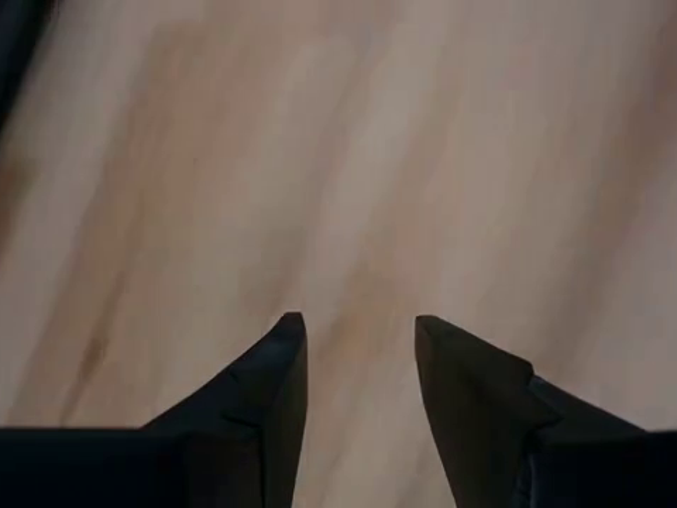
Input: Camera distance of the spot at (x=224, y=242)? Roughly is fine.
Output: Approx. 20 centimetres.
Input: Distance between the spot at (x=536, y=361) and the spot at (x=7, y=201) please
Roughly is fine.
Output: Approx. 24 centimetres.
Input: Which of these is closer to the viewer: the spot at (x=649, y=34) or the spot at (x=7, y=201)?
Output: The spot at (x=7, y=201).
